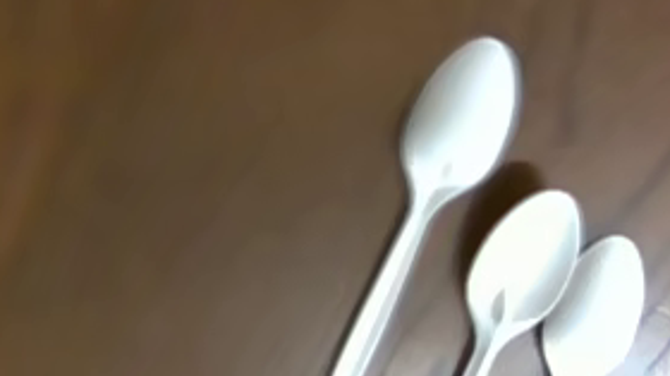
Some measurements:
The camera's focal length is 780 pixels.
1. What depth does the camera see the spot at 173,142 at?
30.4 centimeters
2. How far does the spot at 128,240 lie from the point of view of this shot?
30.9 centimeters
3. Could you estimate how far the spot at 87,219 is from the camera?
30.7 centimeters
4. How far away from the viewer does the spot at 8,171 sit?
30.2 centimeters
